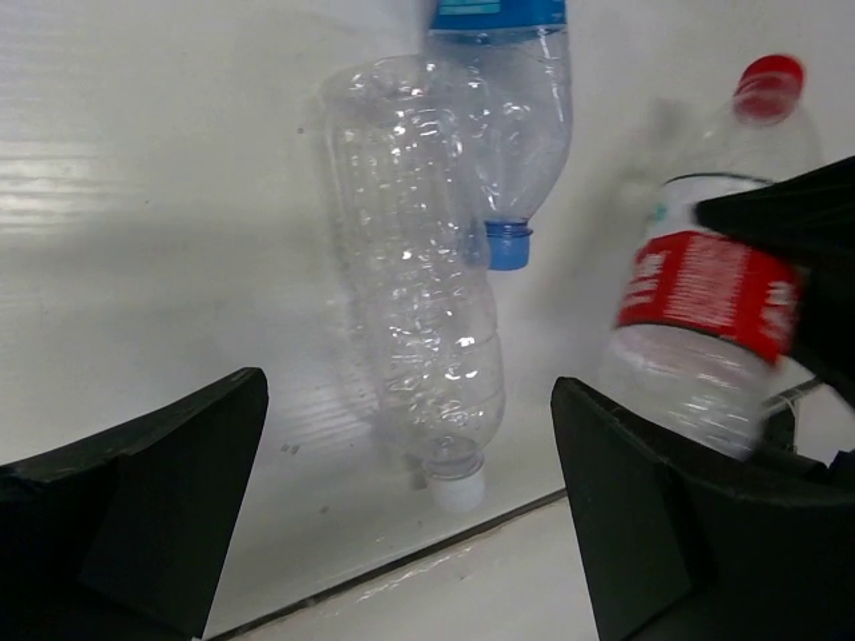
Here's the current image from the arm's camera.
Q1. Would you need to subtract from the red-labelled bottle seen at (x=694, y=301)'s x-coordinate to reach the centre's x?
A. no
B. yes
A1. B. yes

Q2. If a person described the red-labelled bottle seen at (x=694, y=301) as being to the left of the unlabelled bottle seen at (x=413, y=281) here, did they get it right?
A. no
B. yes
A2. A. no

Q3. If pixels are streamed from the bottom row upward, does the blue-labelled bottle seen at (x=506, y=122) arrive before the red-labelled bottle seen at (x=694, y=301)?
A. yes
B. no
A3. B. no

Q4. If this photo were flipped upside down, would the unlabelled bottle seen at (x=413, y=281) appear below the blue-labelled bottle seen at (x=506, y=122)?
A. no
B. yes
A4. A. no

